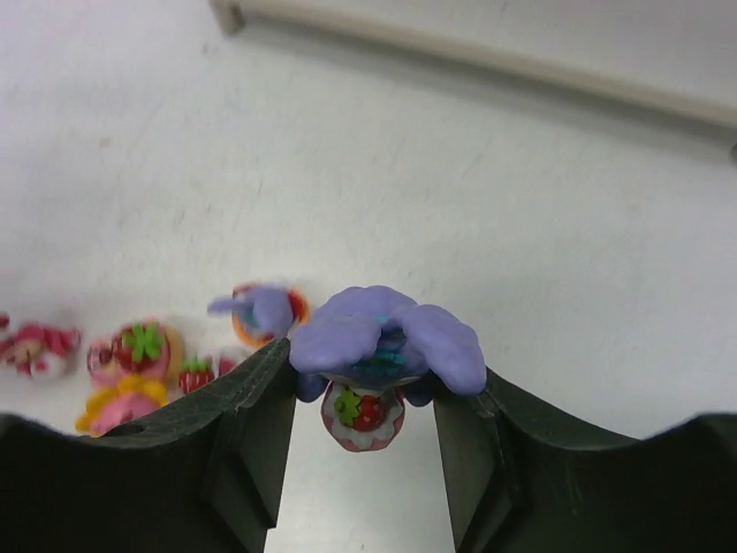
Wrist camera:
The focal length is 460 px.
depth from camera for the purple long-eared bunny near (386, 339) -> 11.1 centimetres.
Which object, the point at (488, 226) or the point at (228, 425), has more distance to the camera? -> The point at (488, 226).
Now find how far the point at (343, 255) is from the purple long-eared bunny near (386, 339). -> 24.5 centimetres.
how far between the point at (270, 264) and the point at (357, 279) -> 7.1 centimetres.
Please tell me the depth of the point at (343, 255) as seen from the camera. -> 35.4 centimetres.
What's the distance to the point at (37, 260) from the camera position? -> 37.7 centimetres.
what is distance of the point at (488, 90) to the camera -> 38.6 centimetres.
